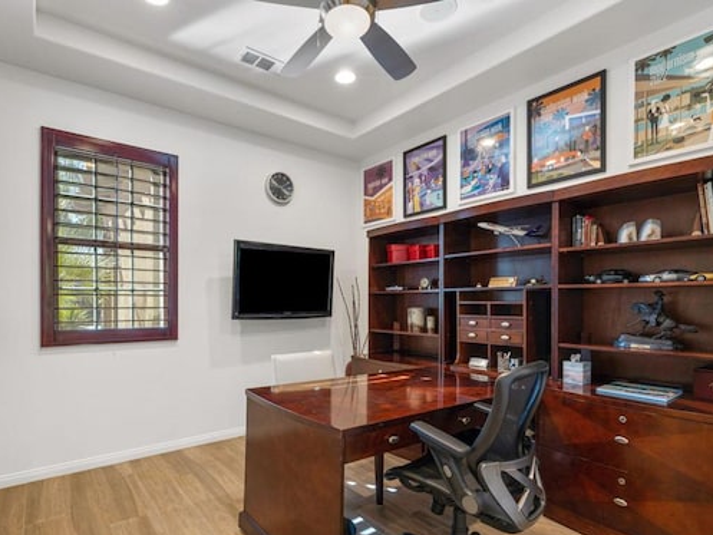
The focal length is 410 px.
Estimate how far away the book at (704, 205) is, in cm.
216.2
